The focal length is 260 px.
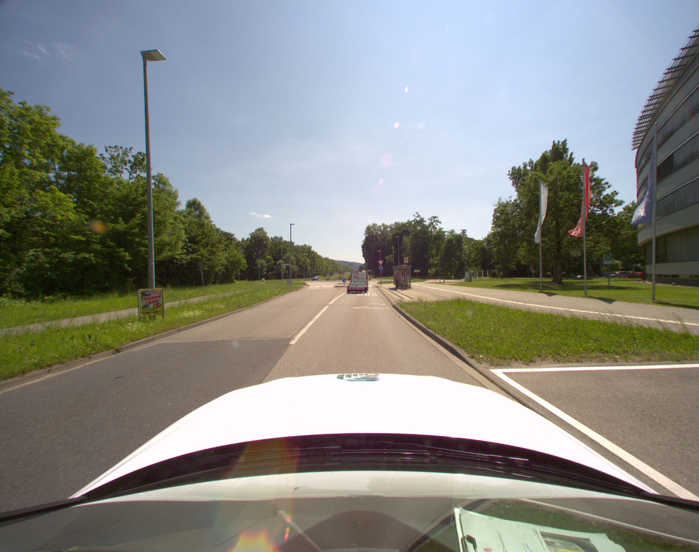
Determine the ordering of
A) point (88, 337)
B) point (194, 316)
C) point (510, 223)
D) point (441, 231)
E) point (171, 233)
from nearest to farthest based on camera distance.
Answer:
point (88, 337)
point (194, 316)
point (171, 233)
point (510, 223)
point (441, 231)

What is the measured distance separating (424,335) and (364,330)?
169 centimetres

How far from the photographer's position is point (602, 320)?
637 centimetres

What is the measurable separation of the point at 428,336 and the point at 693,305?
1087cm

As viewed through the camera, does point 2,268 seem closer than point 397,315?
No

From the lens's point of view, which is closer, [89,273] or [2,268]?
[2,268]

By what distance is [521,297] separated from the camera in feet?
45.9

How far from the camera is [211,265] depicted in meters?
29.5

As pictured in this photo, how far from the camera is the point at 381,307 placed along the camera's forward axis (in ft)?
42.7

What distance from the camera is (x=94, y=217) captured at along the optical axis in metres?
20.6

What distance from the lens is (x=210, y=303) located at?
1306cm

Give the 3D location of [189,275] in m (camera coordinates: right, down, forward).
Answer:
(-17.86, 0.12, 28.29)

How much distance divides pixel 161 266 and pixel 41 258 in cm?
976

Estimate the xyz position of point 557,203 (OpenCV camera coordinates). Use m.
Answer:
(16.42, -5.67, 21.14)

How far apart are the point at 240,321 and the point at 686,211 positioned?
3304 centimetres

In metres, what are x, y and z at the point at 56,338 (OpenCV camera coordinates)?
(-6.65, 1.41, 5.85)

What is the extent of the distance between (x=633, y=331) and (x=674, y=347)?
887mm

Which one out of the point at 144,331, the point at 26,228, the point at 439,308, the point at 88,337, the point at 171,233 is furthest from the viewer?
the point at 171,233

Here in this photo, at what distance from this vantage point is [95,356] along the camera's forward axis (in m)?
5.23

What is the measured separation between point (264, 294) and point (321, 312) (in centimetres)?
1088

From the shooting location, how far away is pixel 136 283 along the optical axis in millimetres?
22776

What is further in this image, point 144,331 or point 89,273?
point 89,273

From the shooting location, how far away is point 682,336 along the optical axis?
5199mm
